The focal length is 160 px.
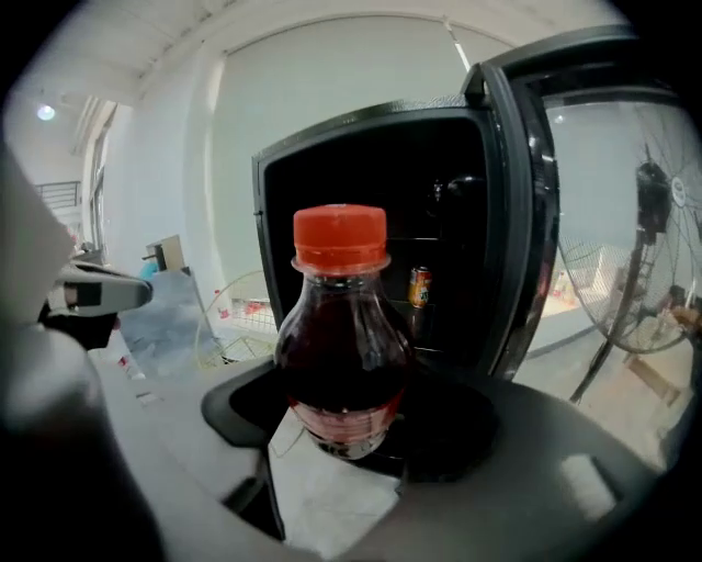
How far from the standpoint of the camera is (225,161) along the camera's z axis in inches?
31.51

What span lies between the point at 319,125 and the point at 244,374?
0.282m

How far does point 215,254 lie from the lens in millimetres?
961

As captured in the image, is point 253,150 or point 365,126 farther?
point 253,150

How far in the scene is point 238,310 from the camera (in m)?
1.052

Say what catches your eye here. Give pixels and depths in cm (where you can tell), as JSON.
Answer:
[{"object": "open black fridge", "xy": [461, 199], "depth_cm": 18.1}, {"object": "can", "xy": [419, 287], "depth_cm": 44.0}, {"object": "fan", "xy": [658, 221]}, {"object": "soda bottle", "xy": [342, 330]}, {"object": "fridge door", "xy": [527, 221]}]

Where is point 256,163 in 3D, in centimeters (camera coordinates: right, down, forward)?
(-16.7, -20.7, 24.5)

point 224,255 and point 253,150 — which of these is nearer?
point 253,150

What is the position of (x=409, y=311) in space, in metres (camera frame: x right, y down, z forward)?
(0.185, 0.104, 0.474)

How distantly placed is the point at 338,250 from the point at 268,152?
0.302 meters

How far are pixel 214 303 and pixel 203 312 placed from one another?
9.4 centimetres

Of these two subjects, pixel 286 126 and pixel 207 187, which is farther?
pixel 207 187

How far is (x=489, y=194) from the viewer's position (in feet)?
0.426

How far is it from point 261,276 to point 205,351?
620mm

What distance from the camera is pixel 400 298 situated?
1.726ft

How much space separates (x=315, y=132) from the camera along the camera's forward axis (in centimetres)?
18.8

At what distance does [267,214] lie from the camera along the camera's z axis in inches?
10.49

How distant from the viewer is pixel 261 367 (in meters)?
0.063
